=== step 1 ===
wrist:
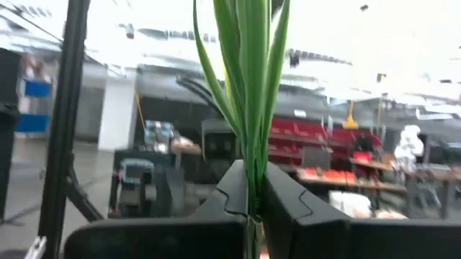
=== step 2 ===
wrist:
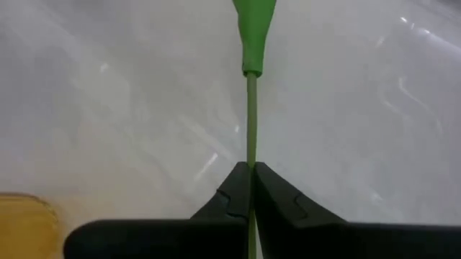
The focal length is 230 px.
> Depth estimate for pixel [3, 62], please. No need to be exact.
It's 0.2 metres away.
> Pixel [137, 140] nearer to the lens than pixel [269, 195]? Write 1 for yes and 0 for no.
0
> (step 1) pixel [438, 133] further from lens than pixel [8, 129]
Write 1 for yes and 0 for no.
1
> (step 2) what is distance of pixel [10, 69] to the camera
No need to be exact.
Roughly 0.2 metres.
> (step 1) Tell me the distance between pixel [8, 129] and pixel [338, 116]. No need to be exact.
Just about 4.6 metres.
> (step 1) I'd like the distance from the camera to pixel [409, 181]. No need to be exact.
Around 3.1 metres.
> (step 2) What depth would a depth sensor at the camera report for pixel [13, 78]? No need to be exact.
Pixel [13, 78] sits about 0.2 metres away.
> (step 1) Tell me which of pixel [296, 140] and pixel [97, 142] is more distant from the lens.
Looks like pixel [97, 142].
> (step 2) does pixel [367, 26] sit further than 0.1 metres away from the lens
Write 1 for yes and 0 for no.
1
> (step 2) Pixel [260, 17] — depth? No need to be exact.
Maybe 0.1 metres.
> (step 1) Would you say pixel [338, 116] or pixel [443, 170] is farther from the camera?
Pixel [338, 116] is more distant.
